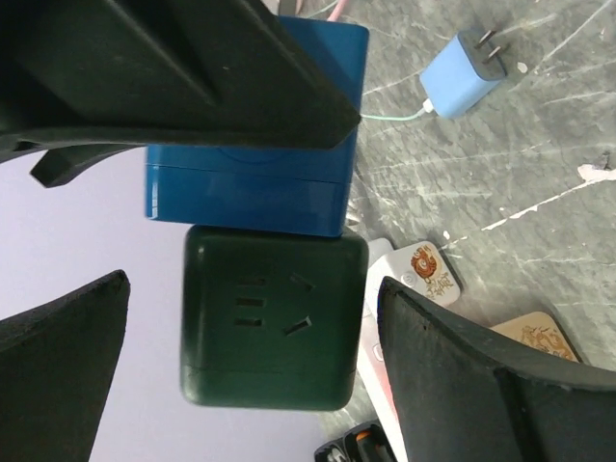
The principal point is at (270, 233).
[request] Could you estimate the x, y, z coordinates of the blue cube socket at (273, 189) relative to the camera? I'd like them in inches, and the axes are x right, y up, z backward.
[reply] (0.0, 0.5, -4.7)
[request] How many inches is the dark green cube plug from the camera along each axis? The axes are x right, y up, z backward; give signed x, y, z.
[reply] (0.0, -0.6, -4.8)
